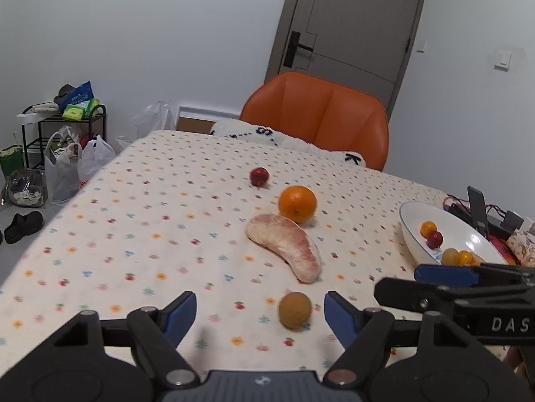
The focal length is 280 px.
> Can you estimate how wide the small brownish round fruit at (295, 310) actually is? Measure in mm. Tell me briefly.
Somewhere near 25 millimetres.
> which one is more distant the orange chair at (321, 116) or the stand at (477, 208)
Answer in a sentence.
The orange chair is more distant.
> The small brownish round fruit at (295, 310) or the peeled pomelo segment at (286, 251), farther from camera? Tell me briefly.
The peeled pomelo segment, I'd say.
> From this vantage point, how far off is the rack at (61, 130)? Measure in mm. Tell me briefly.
Roughly 1376 millimetres from the viewpoint.
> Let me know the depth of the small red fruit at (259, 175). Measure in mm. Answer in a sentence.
The camera is 365 millimetres from the small red fruit at (259, 175).
